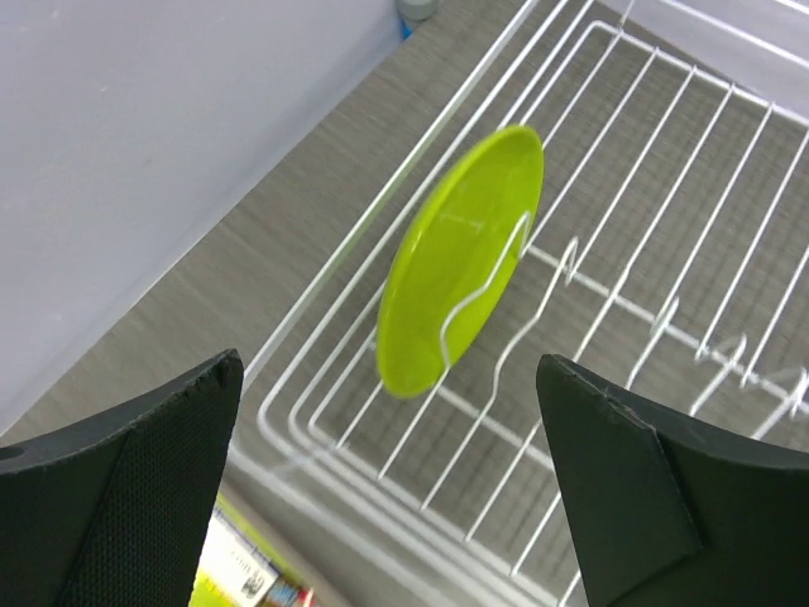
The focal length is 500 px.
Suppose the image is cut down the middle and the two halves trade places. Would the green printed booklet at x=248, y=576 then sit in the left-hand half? no
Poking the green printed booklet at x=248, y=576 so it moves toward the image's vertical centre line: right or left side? left
